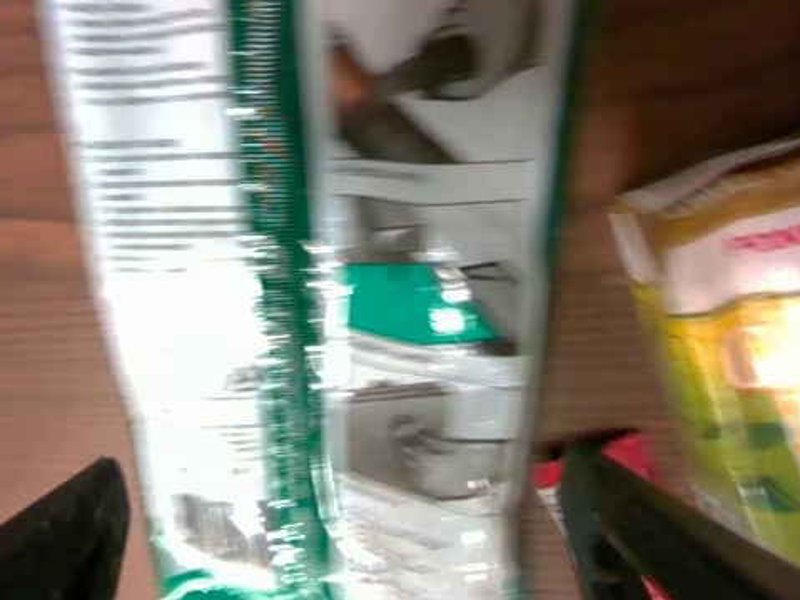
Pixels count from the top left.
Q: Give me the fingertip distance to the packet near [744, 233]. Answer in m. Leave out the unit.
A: 0.097
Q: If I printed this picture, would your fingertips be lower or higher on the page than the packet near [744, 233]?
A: lower
